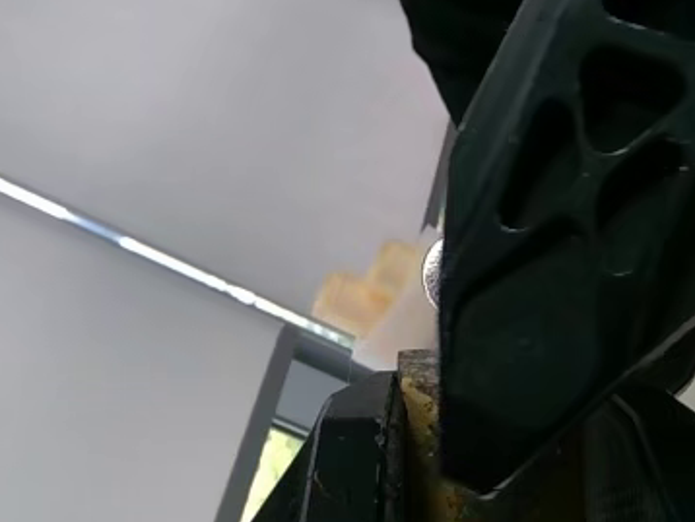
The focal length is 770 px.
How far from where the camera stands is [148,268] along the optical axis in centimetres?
100.9

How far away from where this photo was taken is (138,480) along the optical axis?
31.23 inches

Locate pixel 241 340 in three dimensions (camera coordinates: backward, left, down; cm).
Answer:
(-97.9, 13.1, 10.2)

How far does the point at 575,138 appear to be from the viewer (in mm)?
64

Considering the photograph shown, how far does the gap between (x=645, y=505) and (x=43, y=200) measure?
1036 millimetres

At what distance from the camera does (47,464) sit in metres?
0.780

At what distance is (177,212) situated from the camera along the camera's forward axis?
1.078 m

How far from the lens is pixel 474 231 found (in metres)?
0.066

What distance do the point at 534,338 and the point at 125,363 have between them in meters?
0.876

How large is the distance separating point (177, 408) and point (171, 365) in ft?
0.199

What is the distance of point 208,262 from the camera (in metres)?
1.046

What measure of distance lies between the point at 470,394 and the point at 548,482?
0.020 meters

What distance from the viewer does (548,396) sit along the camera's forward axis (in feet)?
0.235

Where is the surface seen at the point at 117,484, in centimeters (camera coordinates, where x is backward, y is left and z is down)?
(-78.6, 23.3, 22.9)

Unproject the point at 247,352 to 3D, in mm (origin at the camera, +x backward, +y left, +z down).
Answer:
(-965, 122, 115)

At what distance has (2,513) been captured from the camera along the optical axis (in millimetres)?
732

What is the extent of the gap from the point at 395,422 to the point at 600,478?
22mm
